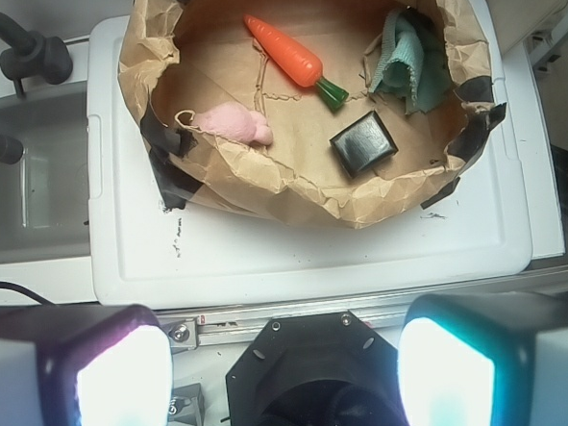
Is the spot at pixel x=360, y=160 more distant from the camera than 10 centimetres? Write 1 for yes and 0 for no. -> 1
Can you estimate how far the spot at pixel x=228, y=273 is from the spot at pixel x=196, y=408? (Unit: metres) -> 0.122 metres.
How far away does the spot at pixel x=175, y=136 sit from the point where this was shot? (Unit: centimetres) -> 17.6 centimetres.
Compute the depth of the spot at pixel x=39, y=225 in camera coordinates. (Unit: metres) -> 0.303 metres.
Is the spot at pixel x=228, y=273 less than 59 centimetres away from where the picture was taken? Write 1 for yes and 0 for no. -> 1
